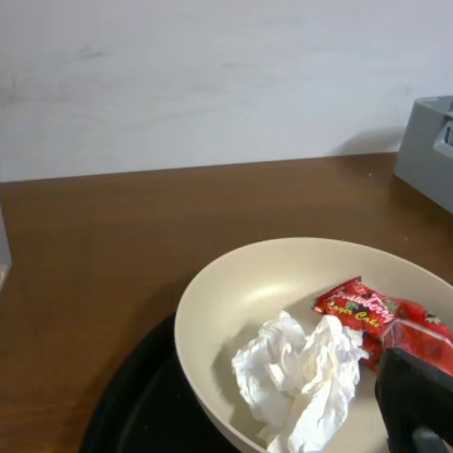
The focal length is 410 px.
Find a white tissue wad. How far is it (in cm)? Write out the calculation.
Location: (297, 369)
Edges: (231, 361), (350, 399)
Apparent size = √((350 - 231)² + (399 - 361)²) = 125 px
Actual size ≈ 7.6 cm
Depth = focal length · actual size / apparent size = 410 · 7.6 / 125 = 24.9 cm
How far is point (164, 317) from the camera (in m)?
0.349
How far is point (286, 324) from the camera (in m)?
0.287
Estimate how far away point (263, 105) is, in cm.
58.7
